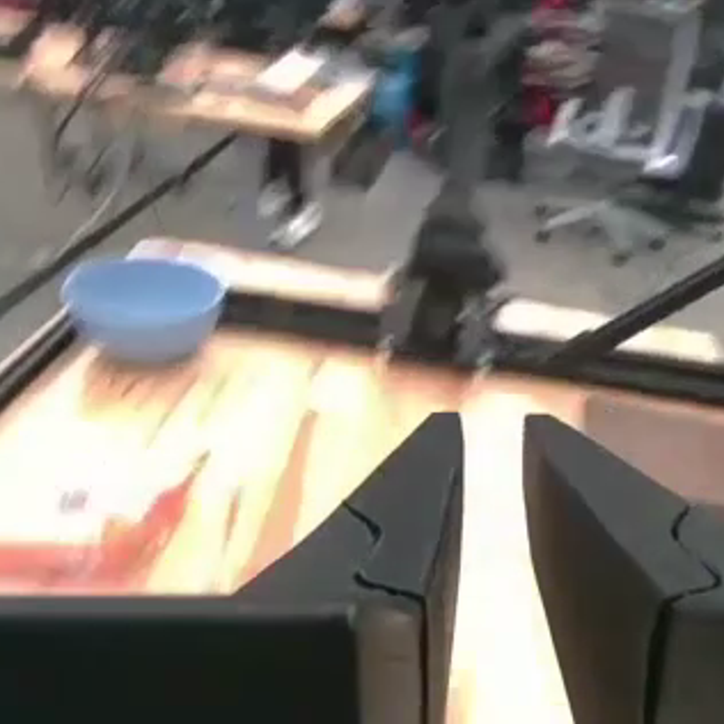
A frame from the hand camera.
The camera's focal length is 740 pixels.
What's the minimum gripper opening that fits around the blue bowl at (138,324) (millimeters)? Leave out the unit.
129
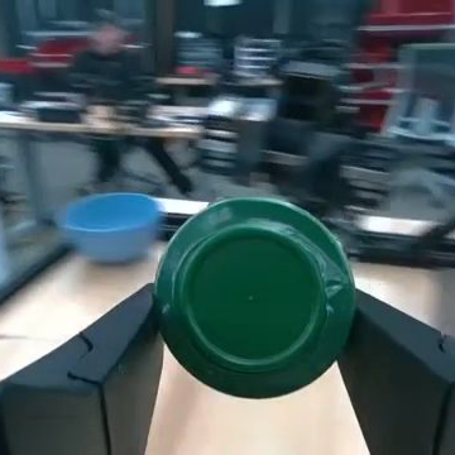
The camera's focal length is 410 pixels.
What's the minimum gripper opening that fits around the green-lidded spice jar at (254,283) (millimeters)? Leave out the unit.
43
